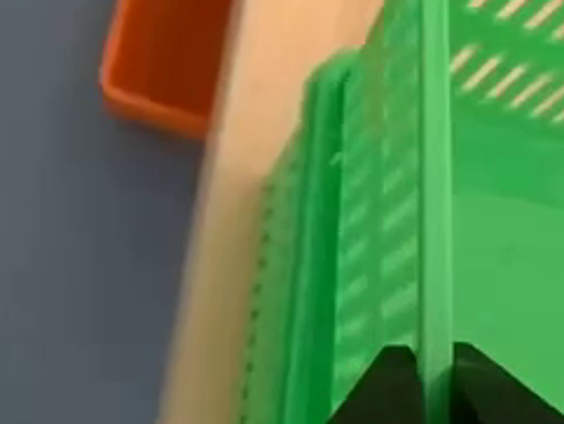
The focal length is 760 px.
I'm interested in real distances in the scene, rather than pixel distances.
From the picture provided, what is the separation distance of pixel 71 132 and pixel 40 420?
0.428ft

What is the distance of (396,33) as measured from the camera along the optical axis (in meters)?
0.14

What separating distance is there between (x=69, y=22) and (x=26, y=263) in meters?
0.12

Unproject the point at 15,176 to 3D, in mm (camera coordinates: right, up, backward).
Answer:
(-117, 15, -349)

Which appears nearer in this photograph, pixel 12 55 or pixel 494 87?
pixel 494 87

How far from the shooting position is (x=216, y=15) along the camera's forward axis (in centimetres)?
39.8

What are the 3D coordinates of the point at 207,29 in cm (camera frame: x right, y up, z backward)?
(-3.7, 9.2, -39.4)

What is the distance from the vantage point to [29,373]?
0.34 metres

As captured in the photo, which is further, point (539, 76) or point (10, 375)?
point (10, 375)

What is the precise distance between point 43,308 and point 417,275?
270 mm

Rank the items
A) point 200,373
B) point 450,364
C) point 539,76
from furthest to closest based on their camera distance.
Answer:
point 200,373, point 539,76, point 450,364

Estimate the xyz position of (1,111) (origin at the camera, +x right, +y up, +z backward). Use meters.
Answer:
(-0.124, 0.044, -0.350)

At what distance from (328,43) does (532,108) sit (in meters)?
0.08

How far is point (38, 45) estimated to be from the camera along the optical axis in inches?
14.26

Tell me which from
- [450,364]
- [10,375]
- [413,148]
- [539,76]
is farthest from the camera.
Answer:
[10,375]

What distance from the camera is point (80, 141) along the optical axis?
0.36 metres

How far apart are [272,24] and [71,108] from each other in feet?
0.50

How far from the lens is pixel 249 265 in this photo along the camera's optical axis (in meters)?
0.23

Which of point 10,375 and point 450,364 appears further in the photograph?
point 10,375

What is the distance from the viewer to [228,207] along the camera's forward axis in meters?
0.23

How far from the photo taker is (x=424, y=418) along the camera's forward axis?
0.09 meters

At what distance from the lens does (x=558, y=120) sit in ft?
0.66

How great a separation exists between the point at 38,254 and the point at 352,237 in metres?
0.23
